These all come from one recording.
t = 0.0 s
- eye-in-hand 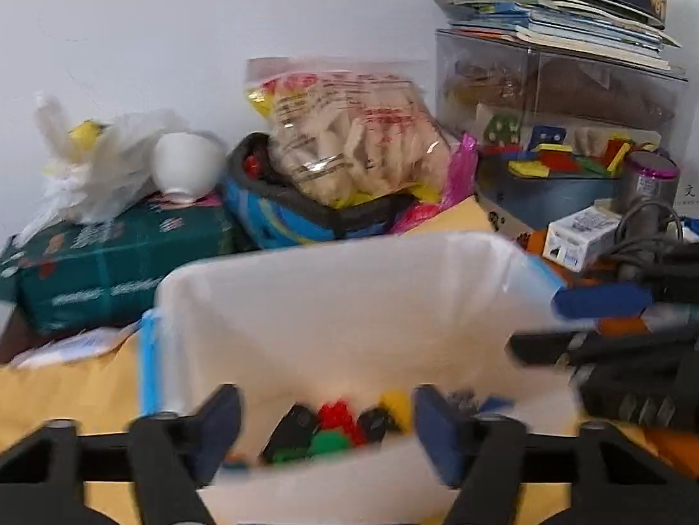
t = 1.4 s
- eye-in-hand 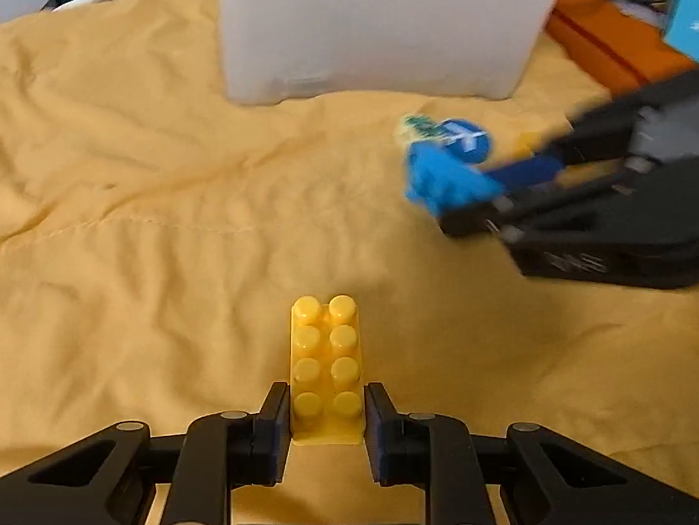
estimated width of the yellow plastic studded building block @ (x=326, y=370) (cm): 2.2
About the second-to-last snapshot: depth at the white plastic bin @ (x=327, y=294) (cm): 35.2
